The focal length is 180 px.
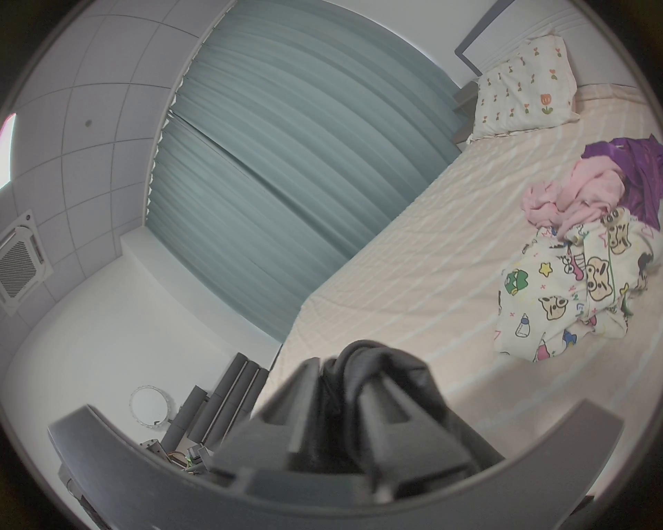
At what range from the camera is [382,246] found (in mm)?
906

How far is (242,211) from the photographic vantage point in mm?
1584

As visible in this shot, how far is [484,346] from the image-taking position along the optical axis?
0.717 feet

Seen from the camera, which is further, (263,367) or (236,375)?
(263,367)

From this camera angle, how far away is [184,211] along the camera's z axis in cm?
169.9

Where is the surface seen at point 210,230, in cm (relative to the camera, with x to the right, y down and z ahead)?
(-134.5, -38.9, 175.7)

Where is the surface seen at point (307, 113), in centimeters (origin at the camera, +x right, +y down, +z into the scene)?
(-17.5, -113.4, 108.4)

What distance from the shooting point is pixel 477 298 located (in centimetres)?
29.0

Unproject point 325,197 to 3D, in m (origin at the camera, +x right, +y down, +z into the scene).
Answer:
(-0.044, -0.543, 1.389)

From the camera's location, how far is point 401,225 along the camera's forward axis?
0.883 metres

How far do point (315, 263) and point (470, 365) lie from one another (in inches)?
60.80

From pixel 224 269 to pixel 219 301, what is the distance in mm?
570

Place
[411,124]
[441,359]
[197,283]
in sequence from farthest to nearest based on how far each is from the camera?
[197,283]
[411,124]
[441,359]

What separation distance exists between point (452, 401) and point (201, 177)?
2.263 m

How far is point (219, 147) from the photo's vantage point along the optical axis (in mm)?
1300

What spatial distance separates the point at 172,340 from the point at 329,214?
245.3 cm

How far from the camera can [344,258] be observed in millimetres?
1622

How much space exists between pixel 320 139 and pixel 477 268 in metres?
1.329

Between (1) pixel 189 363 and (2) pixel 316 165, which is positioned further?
(1) pixel 189 363

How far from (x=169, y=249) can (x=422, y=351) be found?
10.000 ft

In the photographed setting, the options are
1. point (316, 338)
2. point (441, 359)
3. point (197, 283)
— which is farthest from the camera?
point (197, 283)

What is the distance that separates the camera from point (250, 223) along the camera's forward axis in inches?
64.23
